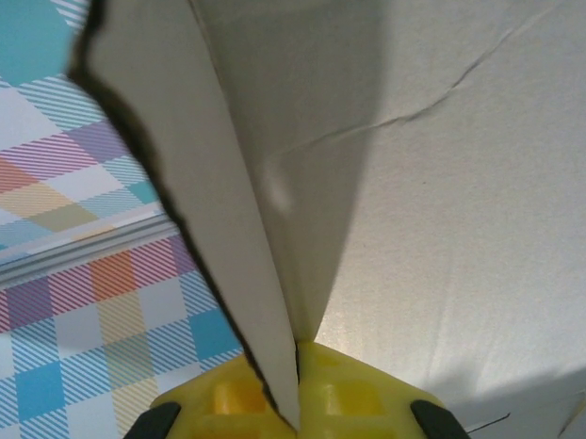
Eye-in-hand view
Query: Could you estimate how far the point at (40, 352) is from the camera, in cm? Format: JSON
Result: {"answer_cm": 71.8}
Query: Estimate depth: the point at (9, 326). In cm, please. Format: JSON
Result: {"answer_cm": 73.3}
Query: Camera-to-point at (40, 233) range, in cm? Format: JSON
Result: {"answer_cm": 67.3}
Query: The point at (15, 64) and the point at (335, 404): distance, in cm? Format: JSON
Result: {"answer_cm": 43.4}
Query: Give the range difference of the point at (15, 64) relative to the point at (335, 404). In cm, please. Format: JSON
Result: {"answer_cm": 28.0}
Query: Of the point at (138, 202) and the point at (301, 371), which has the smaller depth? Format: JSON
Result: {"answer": "point at (301, 371)"}
